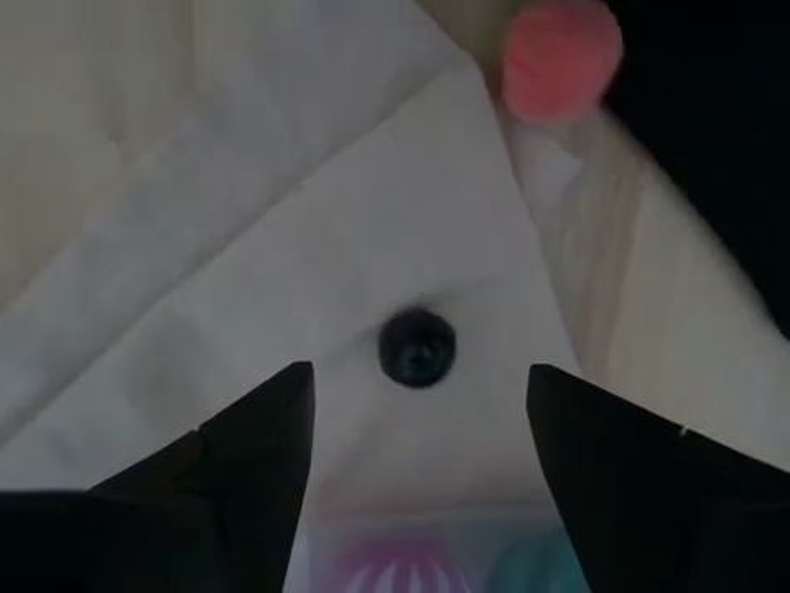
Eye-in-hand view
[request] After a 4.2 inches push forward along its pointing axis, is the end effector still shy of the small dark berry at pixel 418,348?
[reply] No
